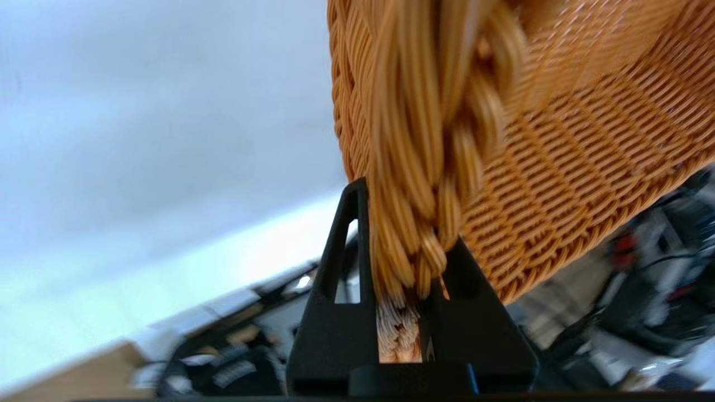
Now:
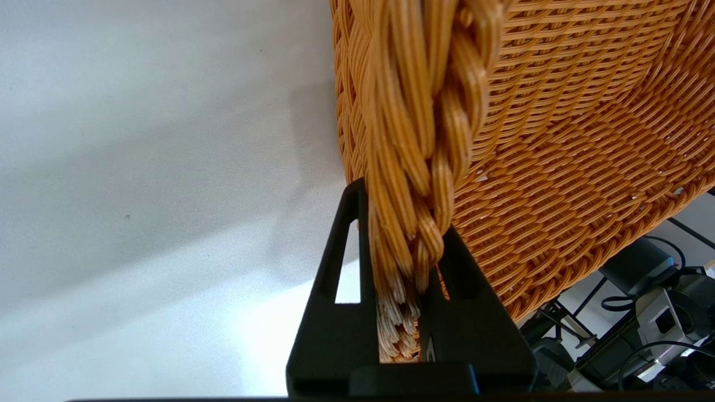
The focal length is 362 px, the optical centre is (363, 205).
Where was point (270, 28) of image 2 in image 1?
out of view
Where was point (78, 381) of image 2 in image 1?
[143, 161]
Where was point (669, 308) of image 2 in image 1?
[663, 229]
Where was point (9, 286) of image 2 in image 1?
[113, 40]
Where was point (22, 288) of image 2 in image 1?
[119, 44]
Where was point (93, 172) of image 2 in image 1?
out of view
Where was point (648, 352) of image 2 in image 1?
[651, 278]
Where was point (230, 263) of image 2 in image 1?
[254, 72]
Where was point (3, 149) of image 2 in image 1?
out of view
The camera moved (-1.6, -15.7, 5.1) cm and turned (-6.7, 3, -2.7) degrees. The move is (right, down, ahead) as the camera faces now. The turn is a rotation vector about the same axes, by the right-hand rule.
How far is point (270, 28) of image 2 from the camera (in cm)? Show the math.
In image 1: out of view, so can't triangulate
Depth ≈ 12.5 cm
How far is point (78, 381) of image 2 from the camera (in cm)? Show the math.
In image 1: (143, 161)
Lens distortion: small
Corrected for the turn = (143, 161) rotated by (6.7, -3, 2.7) degrees = (114, 103)
Disparity in y = 103 - 381 = -278 px
Pixels from centre = 103 - 205 = -102 px
Depth = (focal length * move down - pixels from centre * move ahead) / disparity = (362 * (-15.7) - (-102) * 5.1) / (-278) = (-5683.4 - (-520.2)) / (-278) = -5163.2 / (-278) = 18.6 cm
